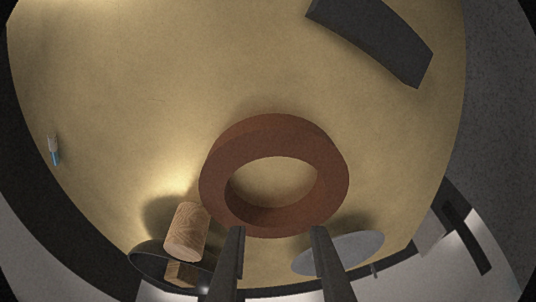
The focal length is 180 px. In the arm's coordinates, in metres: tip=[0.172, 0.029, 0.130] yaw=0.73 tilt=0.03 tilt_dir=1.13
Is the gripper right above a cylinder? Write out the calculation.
Cylinder: at (188, 232)
Spot straight below the gripper: (273, 171)
Gap right in the picture ≈ -0.073 m
Gap up in the picture ≈ -0.043 m
Picture right, in the arm's axes = (cos(yaw), sin(yaw)) = (cos(0.73), sin(0.73)) = (0.745, 0.667)
Picture up, in the arm's axes = (-sin(yaw), cos(yaw)) = (-0.667, 0.745)
Move = gap right · picture right + gap up · picture up = -0.073 · (0.745, 0.667) + (-0.043) · (-0.667, 0.745) = (-0.026, -0.081) m
Target = tip + move = (0.172, 0.029) + (-0.026, -0.081) = (0.146, -0.052) m
Length of the move = √((-0.026)² + (-0.081)²) = 0.085 m
Lined up (within 0.02 m)? 0.085 ≥ 0.02, so no
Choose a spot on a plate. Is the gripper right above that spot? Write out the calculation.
Plate: at (346, 250)
Spot straight below the gripper: (273, 171)
Gap right in the picture ≈ 0.120 m
Gap up in the picture ≈ -0.153 m
Picture right, in the arm's axes = (cos(yaw), sin(yaw)) = (cos(0.73), sin(0.73)) = (0.745, 0.667)
Picture up, in the arm's axes = (-sin(yaw), cos(yaw)) = (-0.667, 0.745)
Move = gap right · picture right + gap up · picture up = 0.120 · (0.745, 0.667) + (-0.153) · (-0.667, 0.745) = (0.191, -0.034) m
Target = tip + move = (0.172, 0.029) + (0.191, -0.034) = (0.363, -0.005) m
Length of the move = √(0.191² + (-0.034)²) = 0.194 m
Lined up (within 0.02 m)? 0.194 ≥ 0.02, so no
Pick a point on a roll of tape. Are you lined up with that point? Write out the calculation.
Roll of tape: at (273, 143)
Spot straight below the gripper: (273, 171)
Gap right in the picture ≈ -0.004 m
Gap up in the picture ≈ 0.039 m
Picture right, in the arm's axes = (cos(yaw), sin(yaw)) = (cos(0.73), sin(0.73)) = (0.745, 0.667)
Picture up, in the arm's axes = (-sin(yaw), cos(yaw)) = (-0.667, 0.745)
Move = gap right · picture right + gap up · picture up = -0.004 · (0.745, 0.667) + 0.039 · (-0.667, 0.745) = (-0.029, 0.026) m
Target = tip + move = (0.172, 0.029) + (-0.029, 0.026) = (0.143, 0.055) m
Length of the move = √((-0.029)² + 0.026²) = 0.039 m
Lined up (within 0.02 m)? 0.039 ≥ 0.02, so no
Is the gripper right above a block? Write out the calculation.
Block: at (376, 35)
Spot straight below the gripper: (273, 171)
Gap right in the picture ≈ 0.054 m
Gap up in the picture ≈ 0.110 m
Picture right, in the arm's axes = (cos(yaw), sin(yaw)) = (cos(0.73), sin(0.73)) = (0.745, 0.667)
Picture up, in the arm's axes = (-sin(yaw), cos(yaw)) = (-0.667, 0.745)
Move = gap right · picture right + gap up · picture up = 0.054 · (0.745, 0.667) + 0.110 · (-0.667, 0.745) = (-0.033, 0.118) m
Target = tip + move = (0.172, 0.029) + (-0.033, 0.118) = (0.139, 0.147) m
Length of the move = √((-0.033)² + 0.118²) = 0.123 m
Lined up (within 0.02 m)? 0.123 ≥ 0.02, so no
